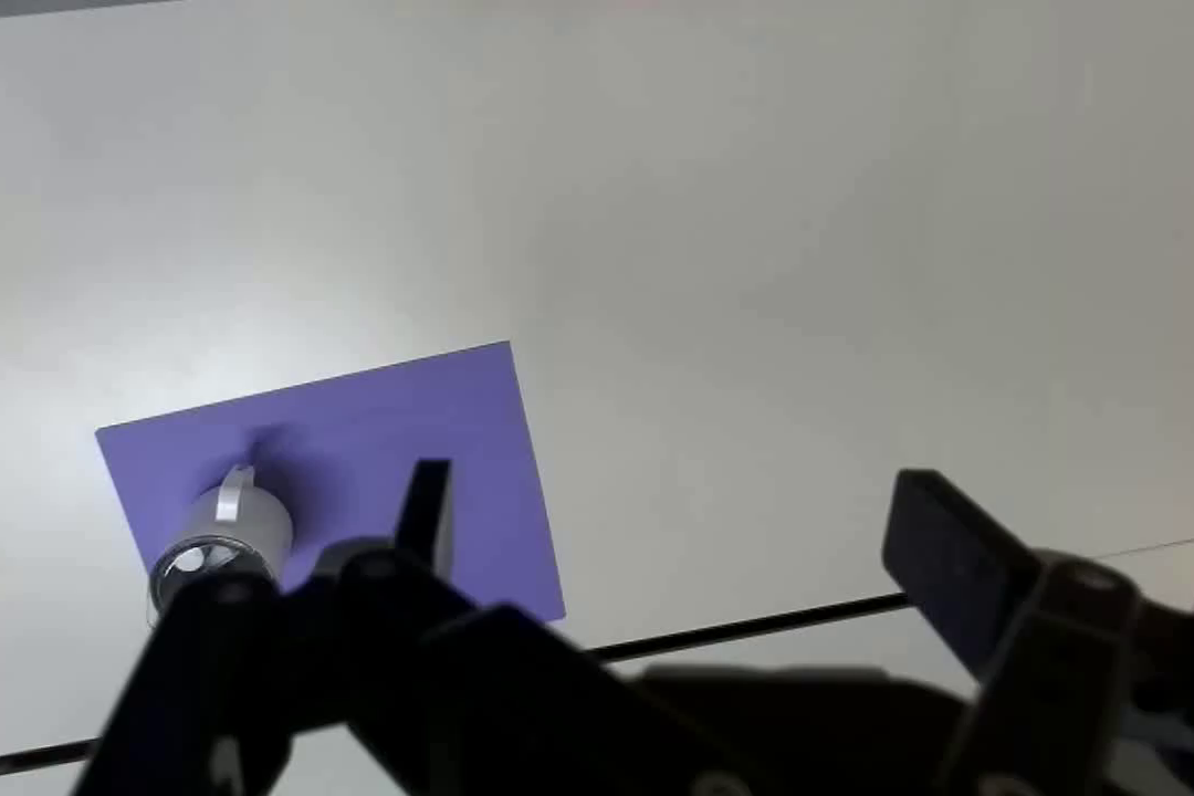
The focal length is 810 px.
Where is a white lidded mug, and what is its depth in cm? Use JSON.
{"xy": [253, 524], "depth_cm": 58.1}
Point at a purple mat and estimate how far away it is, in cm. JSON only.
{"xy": [386, 420], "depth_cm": 64.5}
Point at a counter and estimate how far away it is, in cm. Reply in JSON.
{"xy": [695, 278], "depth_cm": 64.6}
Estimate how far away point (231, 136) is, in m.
0.568
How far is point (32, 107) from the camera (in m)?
0.545
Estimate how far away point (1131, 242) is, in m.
0.691
